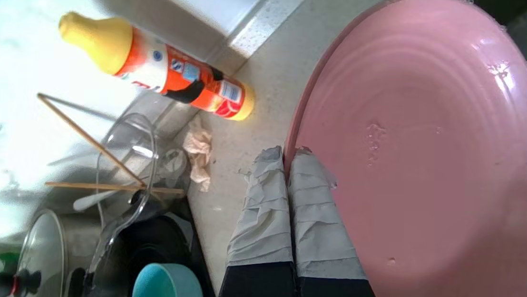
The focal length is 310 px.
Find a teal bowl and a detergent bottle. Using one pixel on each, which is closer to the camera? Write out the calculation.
Teal bowl: at (166, 295), depth ≈ 47.1 cm
Detergent bottle: at (161, 69), depth ≈ 33.5 cm
Comparison: 33.5 < 47.1
Closer: detergent bottle
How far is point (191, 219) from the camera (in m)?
0.49
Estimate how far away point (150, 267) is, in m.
0.44
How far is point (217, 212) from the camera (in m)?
0.46
